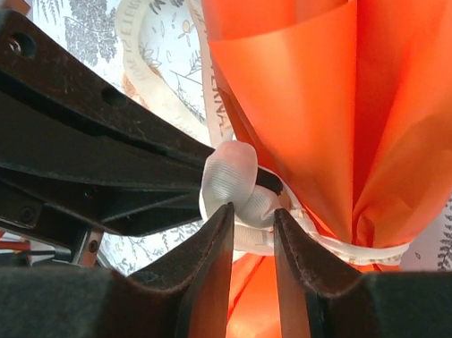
If this photo were printed on thin paper and viewed from the back against a light, which side would the orange paper near <373, 92> be on, right or left?
Left

With pixel columns counted from the left edge, is the centre column minus the orange paper near <373, 92>'s column negative or positive?
Negative

